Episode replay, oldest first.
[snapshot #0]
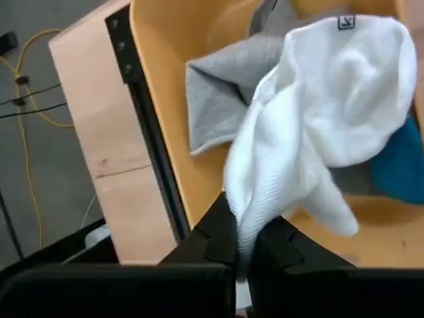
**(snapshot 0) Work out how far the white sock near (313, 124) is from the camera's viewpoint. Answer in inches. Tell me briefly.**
About 6.1 inches.

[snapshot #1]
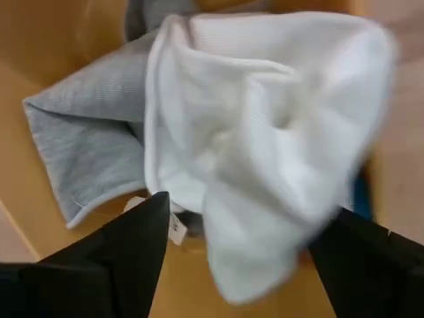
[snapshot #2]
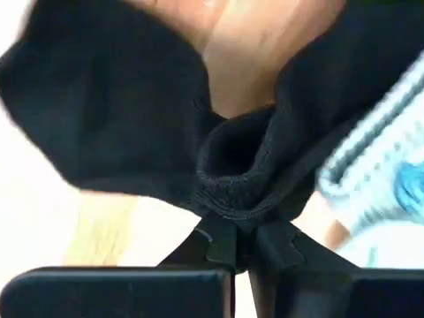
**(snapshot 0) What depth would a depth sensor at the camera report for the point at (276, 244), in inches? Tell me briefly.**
Roughly 2.7 inches from the viewpoint.

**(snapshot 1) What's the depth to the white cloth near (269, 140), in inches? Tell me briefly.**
3.1 inches from the camera.

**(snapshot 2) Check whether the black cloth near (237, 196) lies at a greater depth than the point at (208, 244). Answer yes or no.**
Yes.

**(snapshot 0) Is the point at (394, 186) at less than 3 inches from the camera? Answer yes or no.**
No.

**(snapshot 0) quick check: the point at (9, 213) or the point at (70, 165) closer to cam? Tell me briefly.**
Closer: the point at (70, 165)

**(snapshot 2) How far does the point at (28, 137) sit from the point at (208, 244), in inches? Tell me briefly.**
~5.2 inches

